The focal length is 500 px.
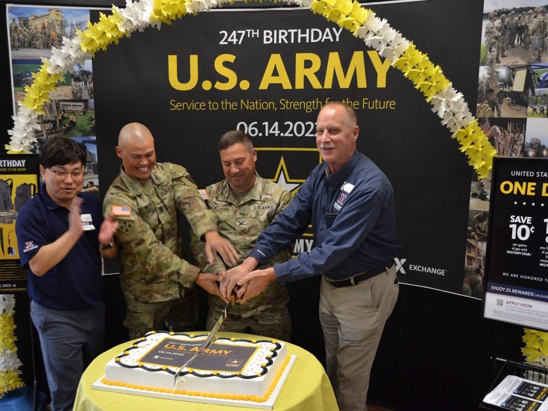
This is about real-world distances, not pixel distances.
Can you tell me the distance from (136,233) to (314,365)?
1.13m

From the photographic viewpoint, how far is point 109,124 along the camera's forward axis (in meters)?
3.32

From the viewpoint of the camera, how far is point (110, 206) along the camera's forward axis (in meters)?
2.54

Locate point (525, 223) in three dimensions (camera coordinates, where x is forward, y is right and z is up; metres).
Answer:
(2.32, 1.15, -0.08)

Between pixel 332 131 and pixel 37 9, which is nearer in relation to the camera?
pixel 332 131

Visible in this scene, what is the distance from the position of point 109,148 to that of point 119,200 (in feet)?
2.98

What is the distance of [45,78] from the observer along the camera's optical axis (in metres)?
2.95

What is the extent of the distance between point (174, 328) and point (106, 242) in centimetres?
82

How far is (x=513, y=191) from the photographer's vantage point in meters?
2.35

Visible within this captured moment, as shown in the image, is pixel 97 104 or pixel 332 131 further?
pixel 97 104

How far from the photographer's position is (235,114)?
131 inches

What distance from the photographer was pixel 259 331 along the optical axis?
2.81 meters

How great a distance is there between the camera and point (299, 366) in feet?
6.69

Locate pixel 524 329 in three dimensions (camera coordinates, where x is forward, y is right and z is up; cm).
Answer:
(282, 139, -69)

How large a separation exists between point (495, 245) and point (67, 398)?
7.41 feet

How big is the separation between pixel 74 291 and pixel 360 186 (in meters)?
1.50

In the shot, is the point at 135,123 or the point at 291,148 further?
the point at 291,148

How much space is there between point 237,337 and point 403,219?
1.42m

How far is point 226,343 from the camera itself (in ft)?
6.98

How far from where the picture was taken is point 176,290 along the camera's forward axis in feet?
9.06

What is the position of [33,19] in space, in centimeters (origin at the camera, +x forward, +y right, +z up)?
(317, -157, 121)
